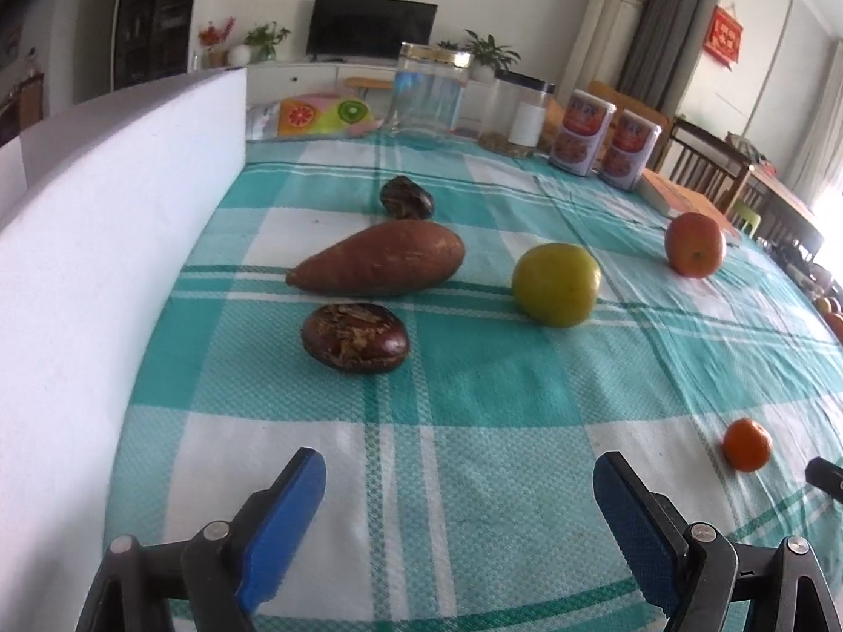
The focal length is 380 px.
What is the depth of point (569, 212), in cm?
34.6
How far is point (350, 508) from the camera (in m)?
0.118
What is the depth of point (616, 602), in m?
0.110
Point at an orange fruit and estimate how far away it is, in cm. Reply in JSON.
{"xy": [745, 444], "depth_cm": 15.8}
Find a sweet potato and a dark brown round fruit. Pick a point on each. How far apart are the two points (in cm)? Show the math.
Sweet potato: at (402, 255), depth ≈ 17.3 cm
Dark brown round fruit: at (352, 337), depth ≈ 13.7 cm
Difference in the image plane ≈ 4.3 cm
Depth difference = 17.3 - 13.7 = 3.6 cm
Straight-line distance = √(difference in the image plane² + depth difference²) = √(4.3² + 3.6²) = 5.6 cm
